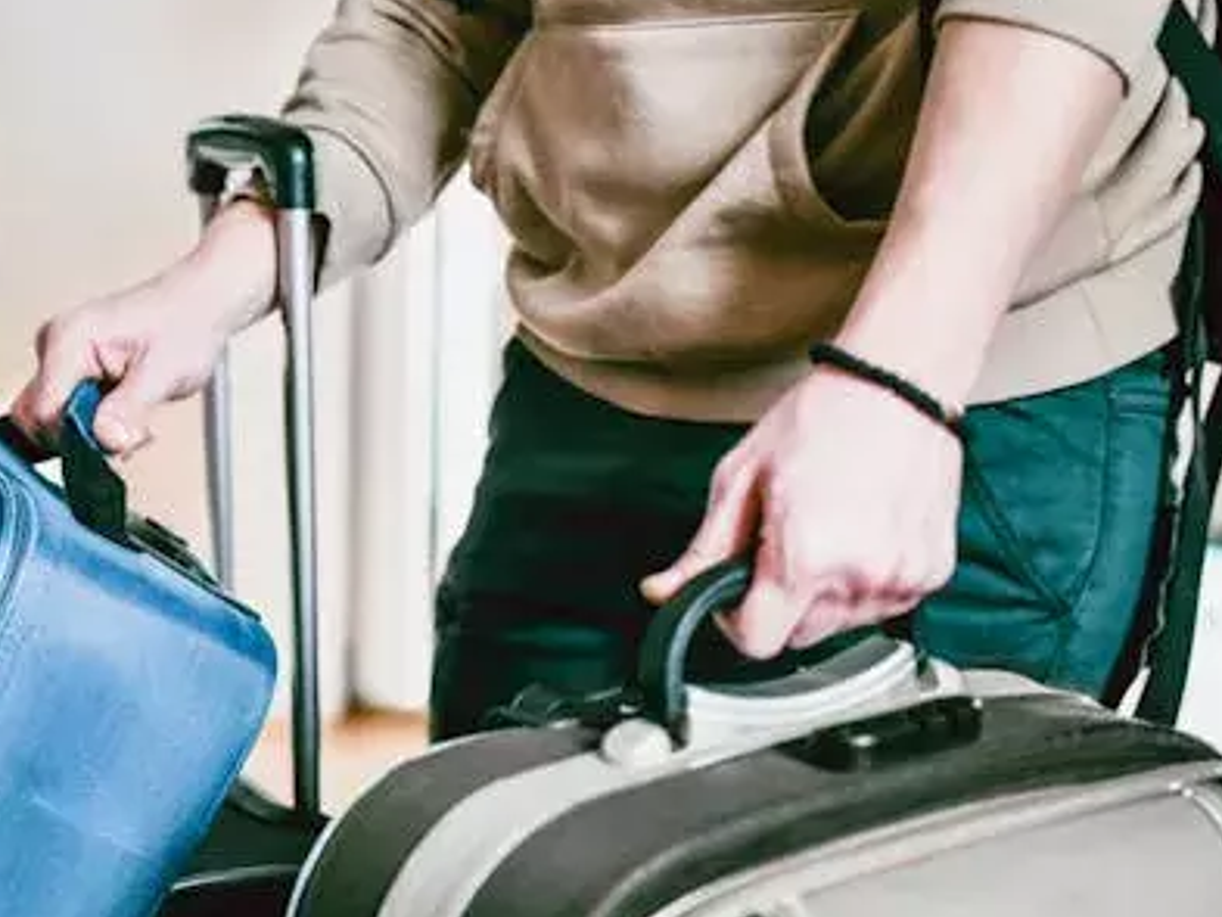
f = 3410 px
### distance the beaded bracelet at pixel (890, 387) and the dark green pants at pixel (654, 498)
Roughly is fine.
0.3 m

### Which of the beaded bracelet and the dark green pants is at the greater distance from the camera?
the dark green pants

